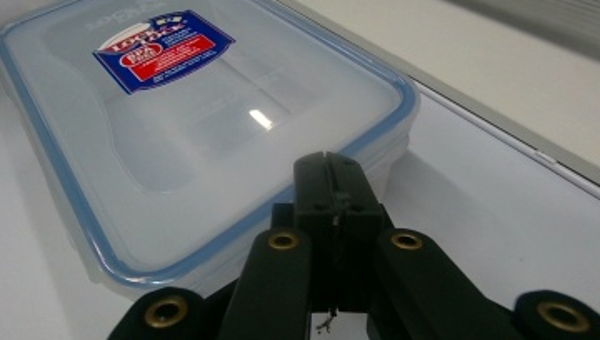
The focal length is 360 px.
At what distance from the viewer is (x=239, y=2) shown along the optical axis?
0.613 ft

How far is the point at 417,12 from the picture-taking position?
0.27m

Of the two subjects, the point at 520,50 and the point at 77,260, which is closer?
the point at 77,260

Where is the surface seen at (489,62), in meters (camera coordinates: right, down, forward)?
(0.117, -0.067, 0.227)

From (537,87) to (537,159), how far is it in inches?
1.79

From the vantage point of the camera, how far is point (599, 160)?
174 mm

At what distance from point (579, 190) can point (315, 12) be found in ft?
0.68

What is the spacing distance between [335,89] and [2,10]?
0.38 metres

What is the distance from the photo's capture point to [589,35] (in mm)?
237

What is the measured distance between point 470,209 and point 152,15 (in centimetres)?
18.6

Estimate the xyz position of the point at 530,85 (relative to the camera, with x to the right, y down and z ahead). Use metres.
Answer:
(0.132, -0.048, 0.211)

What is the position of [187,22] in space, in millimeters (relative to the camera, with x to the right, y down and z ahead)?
(-56, -73, 176)

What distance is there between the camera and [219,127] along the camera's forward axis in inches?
5.37

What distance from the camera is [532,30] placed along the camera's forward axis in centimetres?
24.6

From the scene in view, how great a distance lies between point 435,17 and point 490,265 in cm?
18.5

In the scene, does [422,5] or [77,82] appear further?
[422,5]

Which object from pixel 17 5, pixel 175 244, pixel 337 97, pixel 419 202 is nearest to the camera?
pixel 175 244

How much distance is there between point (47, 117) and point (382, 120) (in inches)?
5.19

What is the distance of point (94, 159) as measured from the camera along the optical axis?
0.13 metres

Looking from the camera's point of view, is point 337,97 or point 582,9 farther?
point 582,9

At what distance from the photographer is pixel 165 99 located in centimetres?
14.5

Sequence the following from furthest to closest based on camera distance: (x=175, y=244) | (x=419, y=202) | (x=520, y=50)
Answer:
(x=520, y=50), (x=419, y=202), (x=175, y=244)

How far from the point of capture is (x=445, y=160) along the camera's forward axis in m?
0.20
